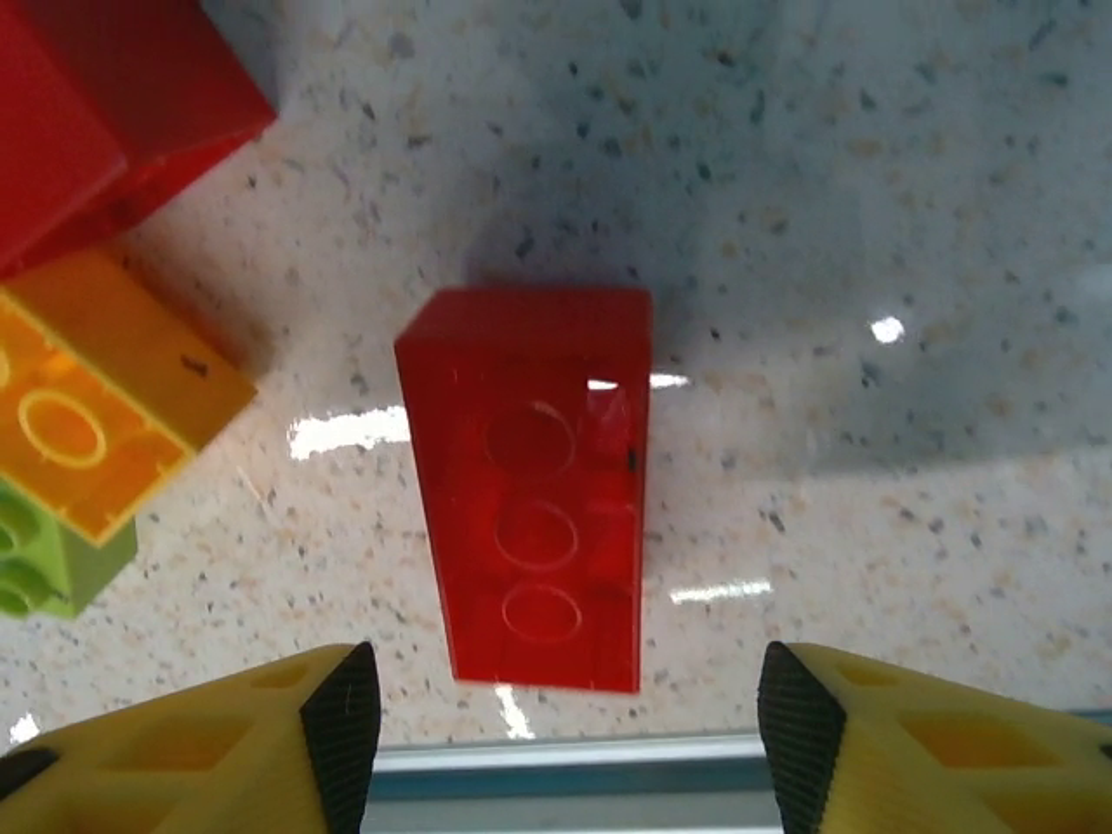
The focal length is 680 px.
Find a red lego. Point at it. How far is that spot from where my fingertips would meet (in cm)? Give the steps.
Where the fingertips would meet: at (568, 676), depth ≈ 9.3 cm
Red lego: at (523, 381), depth ≈ 8.6 cm
Forward = object depth − fingertip depth = 8.6 − 9.3 = -0.7 cm
Right of the fingertips ≈ -0.6 cm
Down from the fingertips ≈ -4.0 cm
Distance = √(forward² + right² + down²) = √((-0.7)² + (-0.6)² + (-4.0)²) = 4.1 cm
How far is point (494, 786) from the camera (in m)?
0.19
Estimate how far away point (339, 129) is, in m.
0.09
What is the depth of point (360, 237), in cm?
10.2
